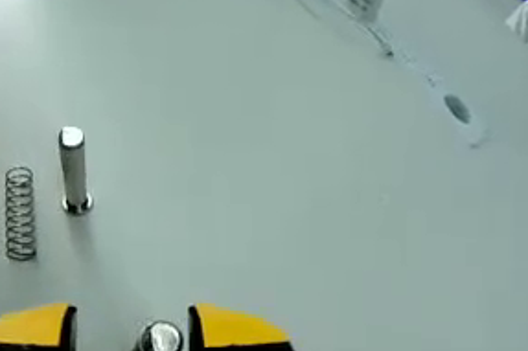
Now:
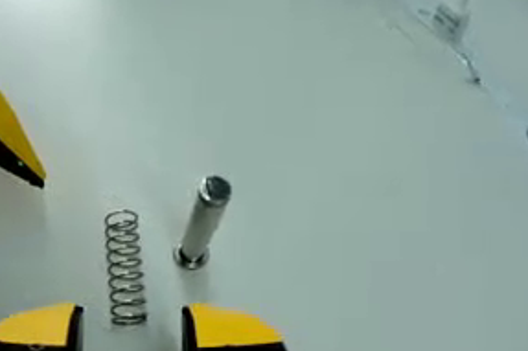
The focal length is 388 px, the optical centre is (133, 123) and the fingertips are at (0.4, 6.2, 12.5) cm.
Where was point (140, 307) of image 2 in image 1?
[31, 245]
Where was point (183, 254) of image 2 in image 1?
[69, 202]
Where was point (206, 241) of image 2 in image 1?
[88, 190]
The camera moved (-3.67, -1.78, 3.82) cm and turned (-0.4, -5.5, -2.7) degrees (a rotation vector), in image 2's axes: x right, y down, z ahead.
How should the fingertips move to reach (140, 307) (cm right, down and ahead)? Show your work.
In image 1: (31, 245)
Lens distortion: too large to triangulate
Depth ≈ 15.4 cm
Right of the camera ≈ 0.3 cm
Down from the camera ≈ 7.9 cm
From the fingertips = (right, down, depth) - fingertips = (0.3, 7.9, 15.4) - (0.4, 6.2, 12.5) = (-0.1, 1.7, 2.9) cm
Between the fingers? no
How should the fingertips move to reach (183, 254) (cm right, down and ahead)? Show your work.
In image 1: (69, 202)
Lens distortion: small
With the camera's turn undone = (69, 202) rotated by (0.4, 5.5, 2.7) degrees = (103, 196)
Shift in x = 103 - 183 = -80 px
Pixels from centre = 103 - 133 = -30 px
Depth = (focal length * move right - pixels from centre * move ahead) / shift = (388 * (-3.67) - (-30) * 3.82) / (-80) = (-1423.96 - (-114.6)) / (-80) = -1309.36 / (-80) = 16.4 cm
Right of the camera ≈ 2.2 cm
Down from the camera ≈ 5.8 cm
From the fingertips = (right, down, depth) - fingertips = (2.2, 5.8, 16.4) - (0.4, 6.2, 12.5) = (1.8, -0.4, 3.9) cm
Between the fingers? no
